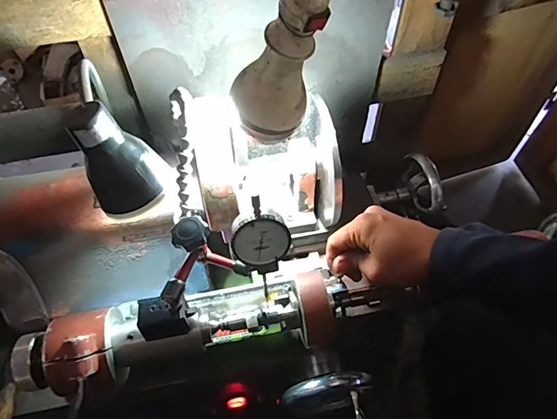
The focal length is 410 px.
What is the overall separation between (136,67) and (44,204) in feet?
0.968

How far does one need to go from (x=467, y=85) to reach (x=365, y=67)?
1.926 feet

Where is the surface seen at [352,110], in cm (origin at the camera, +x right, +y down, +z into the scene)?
(15.1, -20.3, 85.1)

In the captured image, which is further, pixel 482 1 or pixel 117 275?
pixel 482 1

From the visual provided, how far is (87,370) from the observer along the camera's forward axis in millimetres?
385

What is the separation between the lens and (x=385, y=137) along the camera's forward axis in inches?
38.34

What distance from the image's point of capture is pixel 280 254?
39.9cm

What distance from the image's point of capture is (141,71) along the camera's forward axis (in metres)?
0.689

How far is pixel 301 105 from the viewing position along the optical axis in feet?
1.307

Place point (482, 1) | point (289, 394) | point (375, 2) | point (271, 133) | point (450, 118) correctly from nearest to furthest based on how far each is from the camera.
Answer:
1. point (271, 133)
2. point (289, 394)
3. point (375, 2)
4. point (482, 1)
5. point (450, 118)

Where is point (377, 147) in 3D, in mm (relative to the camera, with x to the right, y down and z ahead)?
(232, -145, 975)

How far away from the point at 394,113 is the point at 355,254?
0.604 metres

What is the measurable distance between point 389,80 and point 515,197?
74.3 cm

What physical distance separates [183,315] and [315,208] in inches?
10.73

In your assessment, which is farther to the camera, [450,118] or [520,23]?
[450,118]

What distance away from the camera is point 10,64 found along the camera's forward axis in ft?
5.725

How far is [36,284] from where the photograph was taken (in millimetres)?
580

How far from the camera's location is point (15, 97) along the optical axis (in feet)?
5.279

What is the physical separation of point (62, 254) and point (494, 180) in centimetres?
141.1

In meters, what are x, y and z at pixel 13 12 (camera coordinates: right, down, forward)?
(-0.381, -0.283, 0.593)

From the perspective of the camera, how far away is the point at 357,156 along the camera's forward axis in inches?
37.65

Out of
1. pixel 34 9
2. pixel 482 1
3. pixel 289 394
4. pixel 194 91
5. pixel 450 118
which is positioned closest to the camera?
pixel 289 394
